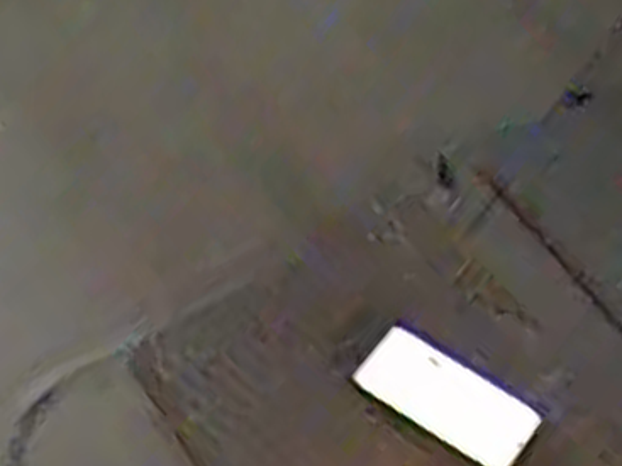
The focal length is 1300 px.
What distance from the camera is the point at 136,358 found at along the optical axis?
116.9cm

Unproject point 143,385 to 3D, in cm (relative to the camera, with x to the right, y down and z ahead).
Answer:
(-15.1, 13.8, 117.3)

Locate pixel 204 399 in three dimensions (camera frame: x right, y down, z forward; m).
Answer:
(-0.097, 0.151, 1.181)

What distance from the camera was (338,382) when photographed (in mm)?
1184

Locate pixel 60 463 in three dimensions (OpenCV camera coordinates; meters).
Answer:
(-0.232, 0.213, 1.201)

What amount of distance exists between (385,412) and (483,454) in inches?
3.74

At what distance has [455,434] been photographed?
116.0cm

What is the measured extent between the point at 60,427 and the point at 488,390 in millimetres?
391

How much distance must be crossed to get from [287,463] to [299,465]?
0.011 meters

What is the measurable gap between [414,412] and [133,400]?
0.255 meters

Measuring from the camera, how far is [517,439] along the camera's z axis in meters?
1.154

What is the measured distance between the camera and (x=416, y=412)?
117.1 cm

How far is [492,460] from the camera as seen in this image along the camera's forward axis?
3.781 ft

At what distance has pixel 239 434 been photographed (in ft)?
3.868

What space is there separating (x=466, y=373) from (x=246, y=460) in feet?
0.700

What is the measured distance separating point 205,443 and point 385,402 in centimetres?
16.7

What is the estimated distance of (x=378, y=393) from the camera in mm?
1180

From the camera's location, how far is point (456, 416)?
116.5cm
